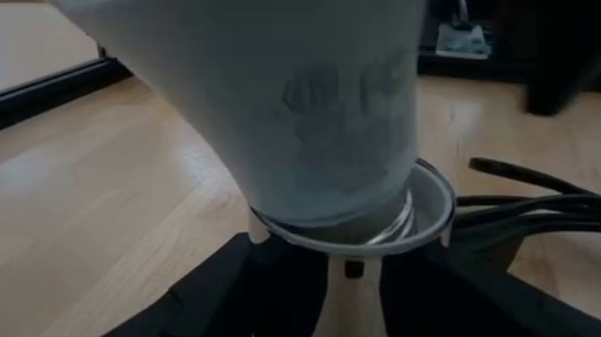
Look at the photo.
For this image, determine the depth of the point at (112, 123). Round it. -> 32cm
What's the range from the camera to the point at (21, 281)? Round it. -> 17cm
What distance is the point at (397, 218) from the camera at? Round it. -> 8cm
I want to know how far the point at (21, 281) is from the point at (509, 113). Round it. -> 34cm
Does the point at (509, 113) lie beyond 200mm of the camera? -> Yes
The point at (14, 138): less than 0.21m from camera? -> No
